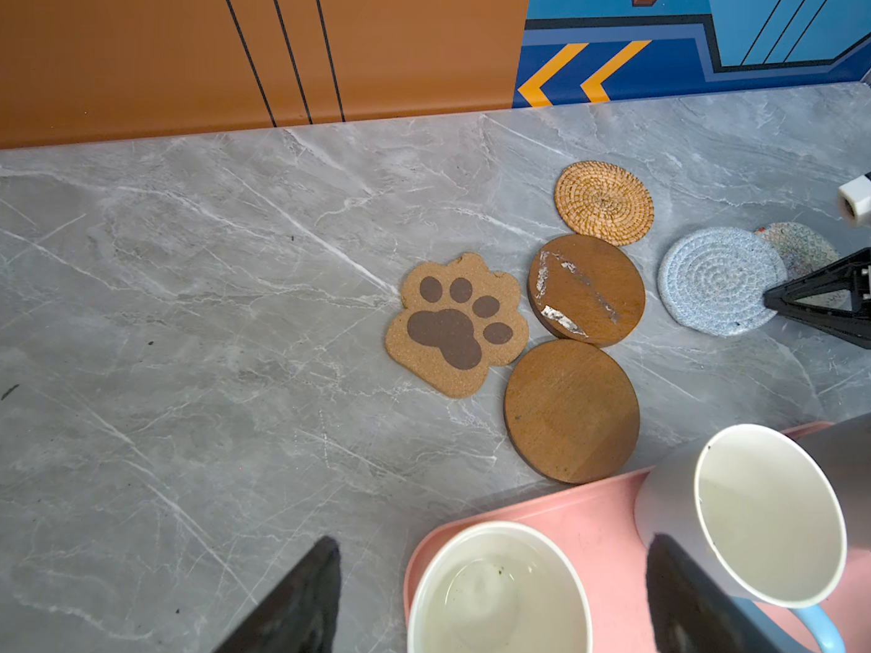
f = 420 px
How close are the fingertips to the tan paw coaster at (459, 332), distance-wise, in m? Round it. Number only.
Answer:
0.26
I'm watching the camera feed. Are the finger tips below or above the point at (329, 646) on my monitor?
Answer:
above
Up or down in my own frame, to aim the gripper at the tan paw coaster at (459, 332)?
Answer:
down
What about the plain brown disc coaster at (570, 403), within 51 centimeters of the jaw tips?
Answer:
yes
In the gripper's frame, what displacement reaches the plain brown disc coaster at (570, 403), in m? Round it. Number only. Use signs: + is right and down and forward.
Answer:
[0.06, 0.12, 0.21]
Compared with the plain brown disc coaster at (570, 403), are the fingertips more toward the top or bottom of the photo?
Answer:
bottom
